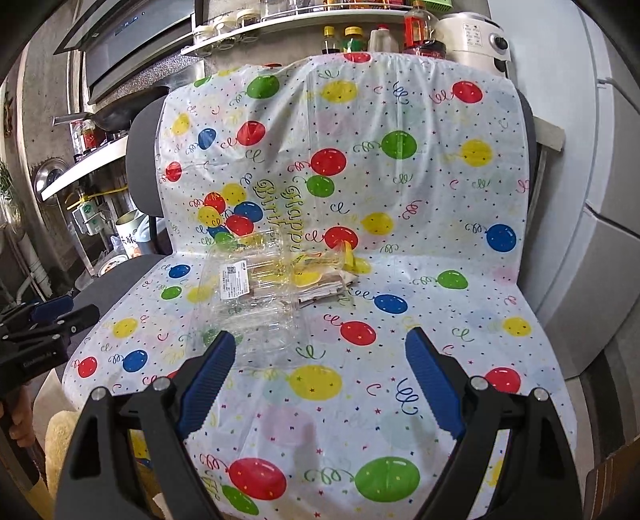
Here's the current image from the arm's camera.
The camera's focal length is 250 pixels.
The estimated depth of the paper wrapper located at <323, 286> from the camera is 12.6 inches.
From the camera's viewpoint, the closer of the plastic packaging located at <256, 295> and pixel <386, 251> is the plastic packaging located at <256, 295>.
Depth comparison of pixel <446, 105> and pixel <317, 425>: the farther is pixel <446, 105>.
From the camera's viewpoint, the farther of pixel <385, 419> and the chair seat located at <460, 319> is the chair seat located at <460, 319>.
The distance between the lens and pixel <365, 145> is 12.3 inches.
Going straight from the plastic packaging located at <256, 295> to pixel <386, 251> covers 8.4 inches.
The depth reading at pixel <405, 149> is 12.0 inches.
